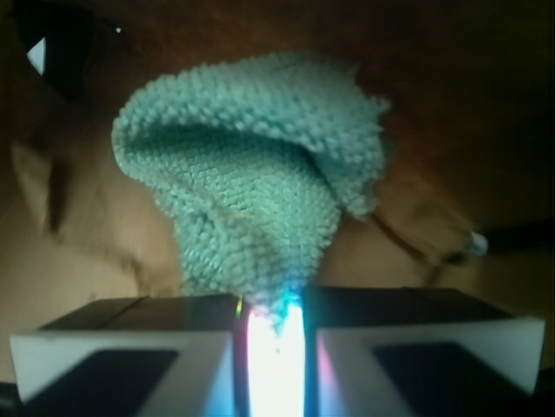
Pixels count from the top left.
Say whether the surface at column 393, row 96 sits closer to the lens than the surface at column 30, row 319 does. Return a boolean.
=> True
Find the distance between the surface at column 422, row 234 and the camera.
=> Estimated at 10.3 cm.
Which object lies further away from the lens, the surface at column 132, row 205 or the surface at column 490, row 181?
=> The surface at column 132, row 205, I'd say.
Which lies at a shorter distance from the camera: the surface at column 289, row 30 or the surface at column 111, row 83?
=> The surface at column 289, row 30 is in front.
